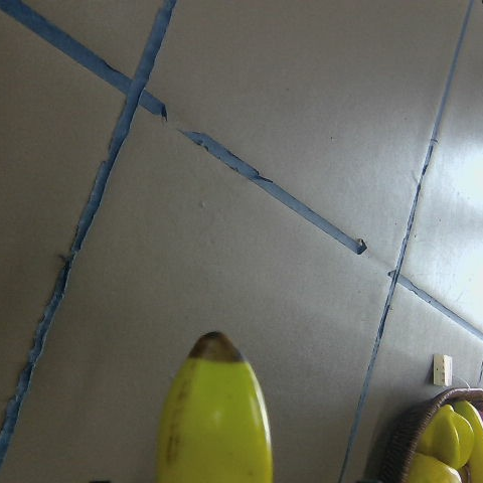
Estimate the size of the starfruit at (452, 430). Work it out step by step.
Real span ≈ 5.7 cm
Edge pixels: (439, 458), (460, 415)
Span in pixels = √((460 - 439)² + (458 - 415)²) = 48 px
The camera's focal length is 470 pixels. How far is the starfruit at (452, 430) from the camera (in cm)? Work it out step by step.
Distance from the camera = focal length × real span / span in pixels = 470 × 5.7 / 48 = 55.8 cm
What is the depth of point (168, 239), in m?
0.32
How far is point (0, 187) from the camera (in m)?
0.24
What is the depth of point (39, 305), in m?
0.26
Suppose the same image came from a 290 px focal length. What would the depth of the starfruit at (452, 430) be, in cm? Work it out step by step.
Distance from the camera = focal length × real span / span in pixels = 290 × 5.7 / 48 = 34.4 cm
